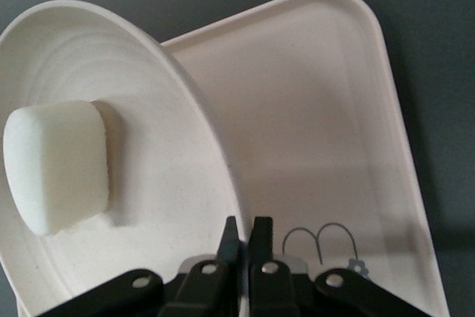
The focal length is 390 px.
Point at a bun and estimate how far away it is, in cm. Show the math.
Pixel: (55, 166)
Opposite edges: (50, 103), (64, 228)
Size in pixels = sqrt((64 - 50)^2 + (228 - 103)^2) = 126 px
Real size: about 6.4 cm
Depth = focal length * real size / size in pixels = 390 * 6.4 / 126 = 19.8 cm
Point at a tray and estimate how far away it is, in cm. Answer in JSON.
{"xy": [326, 127], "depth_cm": 20.8}
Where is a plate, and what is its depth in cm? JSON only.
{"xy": [174, 168], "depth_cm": 19.4}
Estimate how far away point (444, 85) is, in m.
0.191
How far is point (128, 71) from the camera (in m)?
0.190
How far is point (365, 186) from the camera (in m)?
0.198
